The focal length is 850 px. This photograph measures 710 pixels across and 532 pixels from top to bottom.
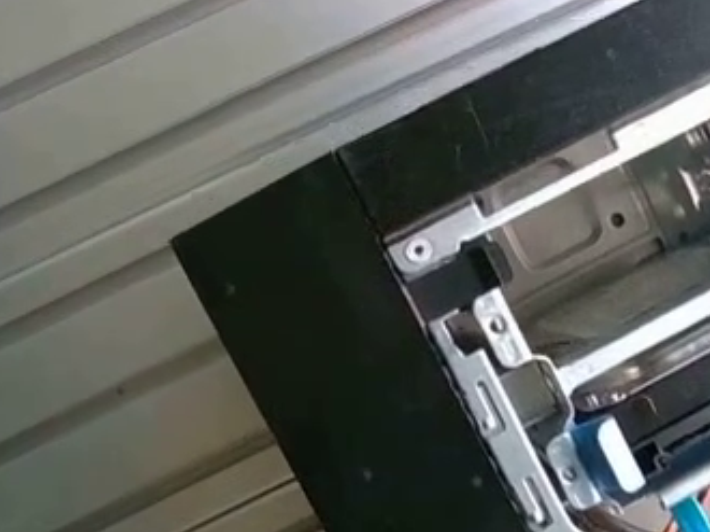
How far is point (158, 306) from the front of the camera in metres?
0.343

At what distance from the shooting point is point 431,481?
6.45 inches

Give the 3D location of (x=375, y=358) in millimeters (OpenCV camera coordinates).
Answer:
(4, 18, 165)

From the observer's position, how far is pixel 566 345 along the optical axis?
24.9cm

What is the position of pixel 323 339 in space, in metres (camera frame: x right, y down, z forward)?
(-0.006, 0.014, 0.165)

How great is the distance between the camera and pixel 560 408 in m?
0.186

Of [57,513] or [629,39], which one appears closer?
[629,39]

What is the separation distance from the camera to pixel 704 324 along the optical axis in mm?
191

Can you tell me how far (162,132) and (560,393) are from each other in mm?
215

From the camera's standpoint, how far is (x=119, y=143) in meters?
0.344

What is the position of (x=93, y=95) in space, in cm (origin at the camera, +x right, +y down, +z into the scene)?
(-10.0, -6.5, 34.4)

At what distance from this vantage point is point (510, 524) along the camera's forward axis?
16.3cm

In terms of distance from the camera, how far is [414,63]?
0.347 metres

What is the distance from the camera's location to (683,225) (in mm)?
340

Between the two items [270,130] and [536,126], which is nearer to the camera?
[536,126]

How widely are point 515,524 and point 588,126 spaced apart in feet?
0.262

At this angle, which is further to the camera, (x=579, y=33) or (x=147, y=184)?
(x=147, y=184)

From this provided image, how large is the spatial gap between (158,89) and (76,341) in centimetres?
10.3

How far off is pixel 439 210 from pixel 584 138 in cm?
3.2

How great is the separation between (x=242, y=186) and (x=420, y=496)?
20.4 centimetres

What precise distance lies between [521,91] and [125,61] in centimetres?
22.0
